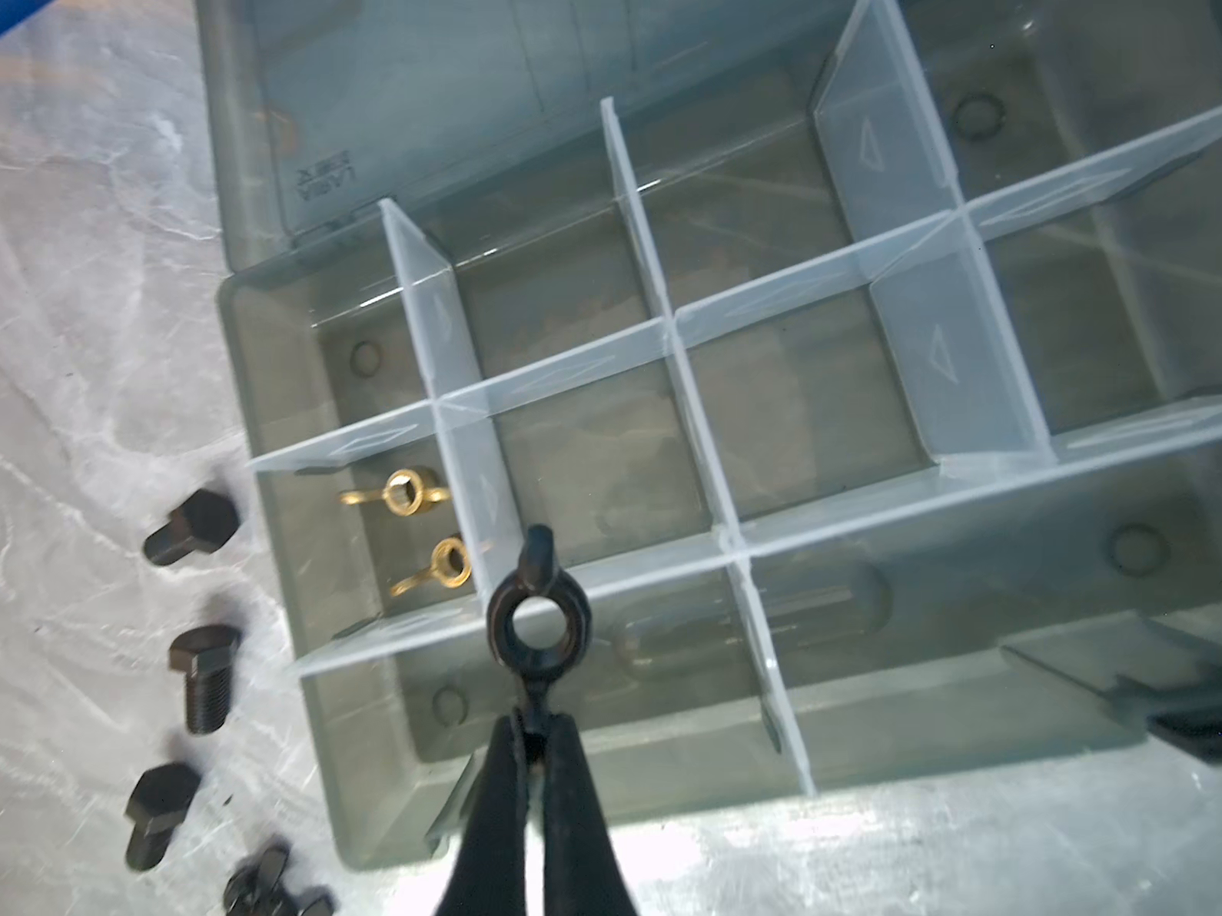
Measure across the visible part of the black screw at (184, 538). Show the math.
Physical span ≈ 4.3 cm
Opposite edges: (155, 563), (230, 501)
Apparent span = √((230 - 155)² + (563 - 501)²) = 97 px
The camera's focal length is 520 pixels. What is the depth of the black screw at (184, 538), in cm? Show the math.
Distance from the camera = focal length × physical span / apparent span = 520 × 4.3 / 97 = 23.1 cm
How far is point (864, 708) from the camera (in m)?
0.17
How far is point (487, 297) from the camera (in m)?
0.21
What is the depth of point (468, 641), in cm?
21.2
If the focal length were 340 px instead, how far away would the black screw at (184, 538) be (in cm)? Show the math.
Distance from the camera = focal length × physical span / apparent span = 340 × 4.3 / 97 = 15.1 cm
